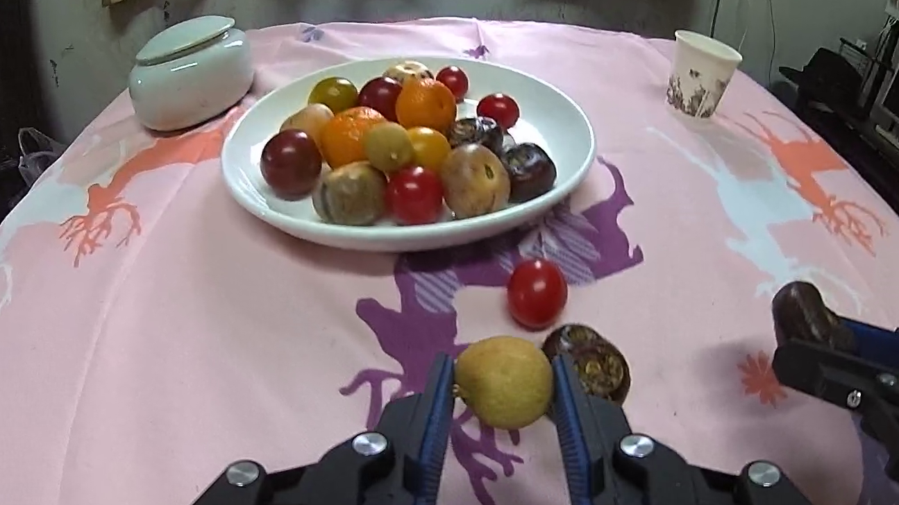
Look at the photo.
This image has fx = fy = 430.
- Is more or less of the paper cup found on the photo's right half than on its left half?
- more
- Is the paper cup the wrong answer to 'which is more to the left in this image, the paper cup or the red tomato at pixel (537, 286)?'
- yes
